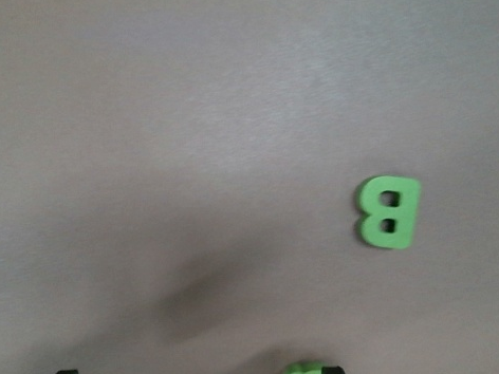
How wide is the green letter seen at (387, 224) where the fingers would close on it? 2.4 cm
